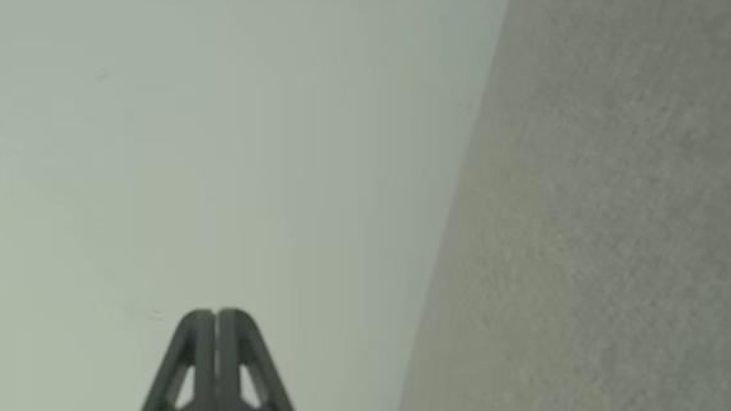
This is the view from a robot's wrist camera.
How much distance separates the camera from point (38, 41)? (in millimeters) 540 millimeters.
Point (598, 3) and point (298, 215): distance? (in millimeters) 439 millimeters.
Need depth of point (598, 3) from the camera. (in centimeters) 26.4 centimeters.
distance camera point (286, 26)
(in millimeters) 581 millimeters.
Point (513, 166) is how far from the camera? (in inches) 12.7 inches.
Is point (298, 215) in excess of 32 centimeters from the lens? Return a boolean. True
